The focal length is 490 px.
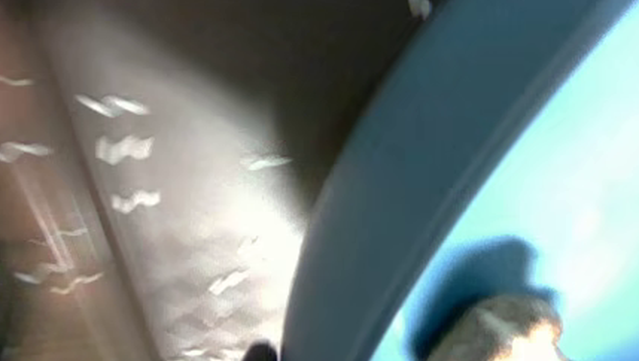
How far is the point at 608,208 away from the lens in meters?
0.130

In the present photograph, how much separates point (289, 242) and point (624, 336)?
4.03 inches

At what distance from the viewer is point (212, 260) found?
154mm

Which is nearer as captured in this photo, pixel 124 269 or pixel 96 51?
pixel 96 51

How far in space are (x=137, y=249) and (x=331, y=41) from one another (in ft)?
0.284

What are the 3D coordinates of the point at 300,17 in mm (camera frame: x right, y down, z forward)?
(-5, -40, 119)

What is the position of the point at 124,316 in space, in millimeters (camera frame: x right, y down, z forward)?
(-68, 47, 162)

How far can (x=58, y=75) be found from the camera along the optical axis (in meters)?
0.118

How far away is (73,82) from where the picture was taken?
120 millimetres

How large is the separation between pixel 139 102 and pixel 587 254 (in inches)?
5.00

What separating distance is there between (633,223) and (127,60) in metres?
0.139

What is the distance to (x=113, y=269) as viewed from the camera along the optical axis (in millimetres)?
151

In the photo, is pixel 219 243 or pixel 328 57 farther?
pixel 219 243

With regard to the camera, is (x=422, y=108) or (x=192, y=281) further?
(x=192, y=281)

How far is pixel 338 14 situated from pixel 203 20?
0.108ft

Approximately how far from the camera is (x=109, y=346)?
0.169 m

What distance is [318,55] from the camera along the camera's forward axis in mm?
125

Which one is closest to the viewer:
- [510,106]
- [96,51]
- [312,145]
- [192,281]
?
[510,106]

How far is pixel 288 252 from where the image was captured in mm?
156

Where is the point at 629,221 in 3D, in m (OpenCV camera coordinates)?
(0.083, 0.011, 0.134)

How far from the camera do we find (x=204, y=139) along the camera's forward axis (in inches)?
5.21

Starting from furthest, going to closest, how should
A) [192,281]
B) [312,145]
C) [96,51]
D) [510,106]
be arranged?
1. [192,281]
2. [312,145]
3. [96,51]
4. [510,106]

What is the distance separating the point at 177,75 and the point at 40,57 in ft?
0.109
